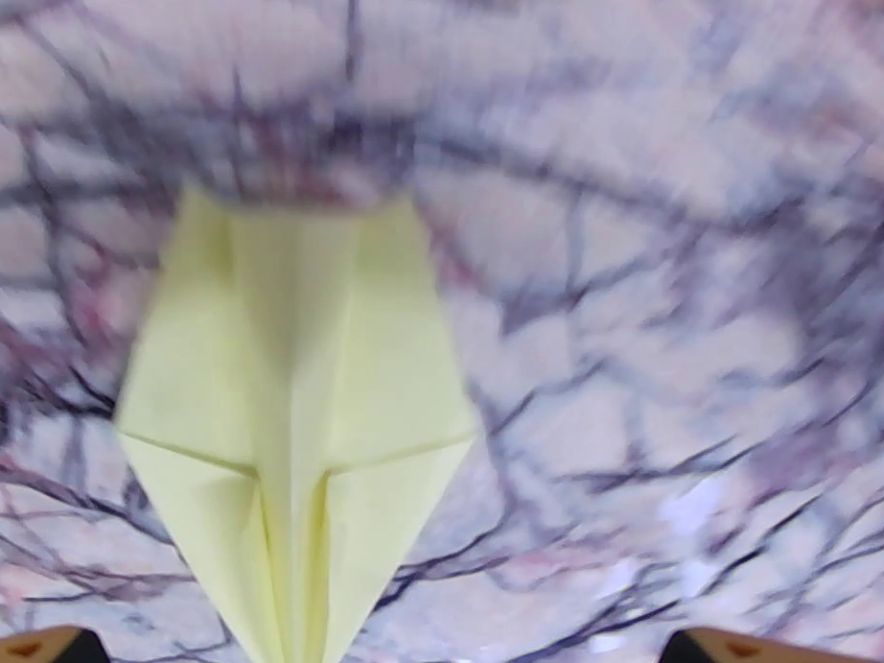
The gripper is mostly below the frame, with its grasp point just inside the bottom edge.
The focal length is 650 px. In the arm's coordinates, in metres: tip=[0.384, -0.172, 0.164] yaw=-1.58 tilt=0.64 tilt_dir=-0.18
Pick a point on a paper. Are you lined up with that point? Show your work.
Paper: at (294, 419)
Spot straight below the gripper: (304, 541)
Error right in the picture ≈ -0.003 m
Error up in the picture ≈ 0.045 m
Picture right, in the arm's axes = (cos(yaw), sin(yaw)) = (cos(-1.58), sin(-1.58)) = (-0.009, -1.000)
Picture up, in the arm's axes = (-sin(yaw), cos(yaw)) = (1.000, -0.009)
Move = error right * picture right + error up * picture up = -0.003 * (-0.009, -1.000) + 0.045 * (1.000, -0.009) = (0.045, 0.003) m
New position = tip + move = (0.384, -0.172) + (0.045, 0.003) = (0.429, -0.169) m
Length of the move = sqrt(0.045^2 + 0.003^2) = 0.045 m
Lined up (within 0.02 m)? 0.045 >= 0.02, so no
